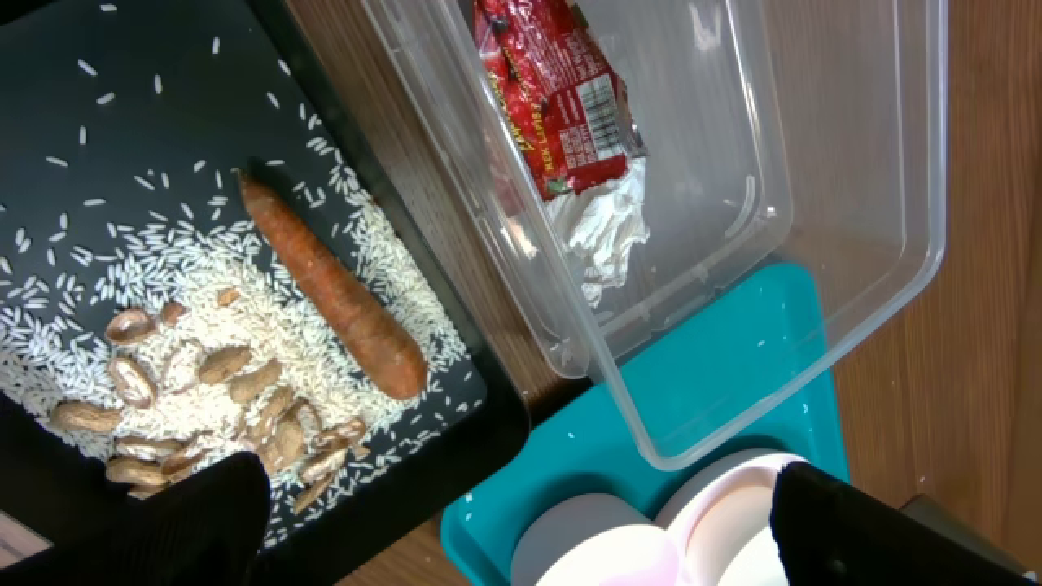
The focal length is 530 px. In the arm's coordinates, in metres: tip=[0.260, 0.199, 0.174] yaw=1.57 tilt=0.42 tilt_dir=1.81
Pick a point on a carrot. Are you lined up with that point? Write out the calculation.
Carrot: at (375, 336)
Where the gripper would land: (370, 240)
Error right in the picture ≈ -0.004 m
Error up in the picture ≈ -0.039 m
Picture right, in the arm's axes = (cos(yaw), sin(yaw)) = (cos(1.57), sin(1.57)) = (0.001, 1.000)
Picture up, in the arm's axes = (-sin(yaw), cos(yaw)) = (-1.000, 0.001)
Move = error right * picture right + error up * picture up = -0.004 * (0.001, 1.000) + (-0.039) * (-1.000, 0.001) = (0.039, -0.004) m
Target = tip + move = (0.260, 0.199) + (0.039, -0.004) = (0.299, 0.195) m
Distance to move = sqrt(0.039^2 + (-0.004)^2) = 0.039 m
Lined up (within 0.02 m)? 0.039 >= 0.02, so no
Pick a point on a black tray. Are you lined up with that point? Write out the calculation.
Black tray: at (59, 497)
Where the gripper would land: (370, 240)
Error right in the picture ≈ -0.142 m
Error up in the picture ≈ -0.098 m
Picture right, in the arm's axes = (cos(yaw), sin(yaw)) = (cos(1.57), sin(1.57)) = (0.001, 1.000)
Picture up, in the arm's axes = (-sin(yaw), cos(yaw)) = (-1.000, 0.001)
Move = error right * picture right + error up * picture up = -0.142 * (0.001, 1.000) + (-0.098) * (-1.000, 0.001) = (0.098, -0.142) m
Target = tip + move = (0.260, 0.199) + (0.098, -0.142) = (0.358, 0.057) m
Distance to move = sqrt(0.098^2 + (-0.142)^2) = 0.173 m
Lined up (within 0.02 m)? 0.173 >= 0.02, so no
